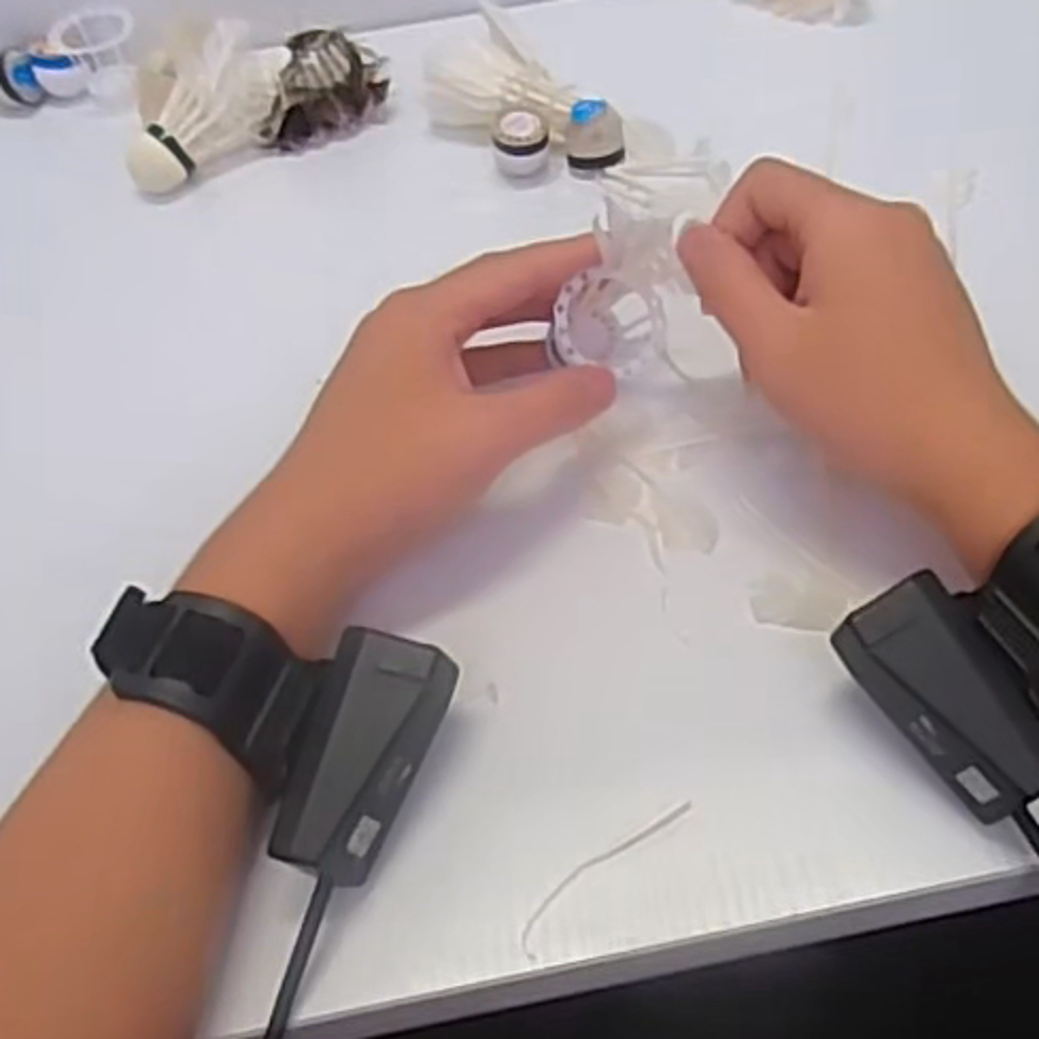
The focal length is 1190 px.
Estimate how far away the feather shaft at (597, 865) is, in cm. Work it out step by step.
Edge pixels: (521, 955), (691, 800)
Physical size ≈ 6.8 cm
Size in the image = √((691 - 521)² + (955 - 800)²) = 230 px
Depth = focal length · physical size / size in the image = 1190 · 6.8 / 230 = 35.2 cm
